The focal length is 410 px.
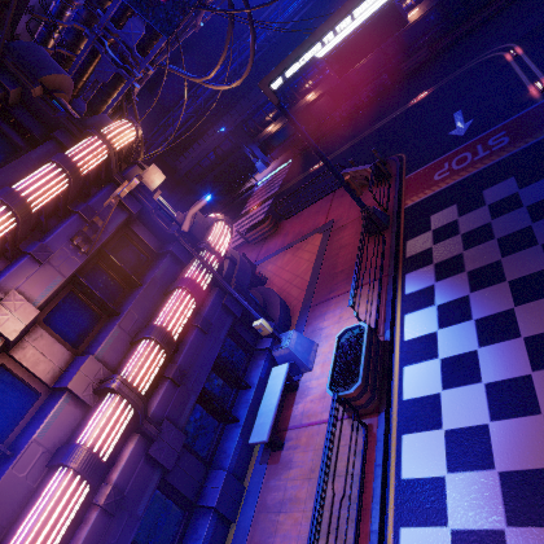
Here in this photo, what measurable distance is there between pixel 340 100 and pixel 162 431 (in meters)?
34.2

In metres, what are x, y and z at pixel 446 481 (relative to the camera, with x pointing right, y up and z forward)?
(3.17, -3.81, 8.46)

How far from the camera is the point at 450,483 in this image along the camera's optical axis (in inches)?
330

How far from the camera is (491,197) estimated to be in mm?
13567

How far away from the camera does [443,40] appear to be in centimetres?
3051

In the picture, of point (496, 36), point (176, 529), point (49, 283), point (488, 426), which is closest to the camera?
point (488, 426)

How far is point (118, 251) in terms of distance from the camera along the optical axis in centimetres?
1209

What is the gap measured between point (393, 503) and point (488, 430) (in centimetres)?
232

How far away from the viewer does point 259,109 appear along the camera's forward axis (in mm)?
39479

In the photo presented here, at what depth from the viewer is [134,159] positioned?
1419 centimetres

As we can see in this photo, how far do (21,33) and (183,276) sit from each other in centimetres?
1290

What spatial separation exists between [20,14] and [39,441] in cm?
1532

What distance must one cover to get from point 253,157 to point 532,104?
94.6 feet

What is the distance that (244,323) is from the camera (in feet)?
47.5

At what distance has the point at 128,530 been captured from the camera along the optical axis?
905 cm

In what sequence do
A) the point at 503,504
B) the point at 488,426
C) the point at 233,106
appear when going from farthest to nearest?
the point at 233,106
the point at 488,426
the point at 503,504

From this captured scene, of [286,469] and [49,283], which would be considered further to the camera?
[286,469]

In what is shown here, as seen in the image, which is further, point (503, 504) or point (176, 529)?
point (176, 529)

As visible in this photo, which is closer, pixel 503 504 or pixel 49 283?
pixel 503 504

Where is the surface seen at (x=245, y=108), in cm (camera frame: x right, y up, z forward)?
(-268, 1610, 3895)

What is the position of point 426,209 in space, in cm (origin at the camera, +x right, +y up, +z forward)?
(563, 240, 1567)

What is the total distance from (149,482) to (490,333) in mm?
8427

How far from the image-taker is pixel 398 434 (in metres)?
9.83
